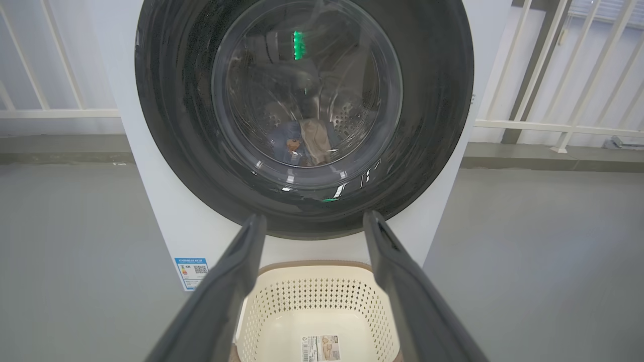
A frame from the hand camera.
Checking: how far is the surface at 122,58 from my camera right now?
31.0 cm
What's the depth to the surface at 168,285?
57.3 cm
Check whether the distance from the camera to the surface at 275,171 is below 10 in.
no
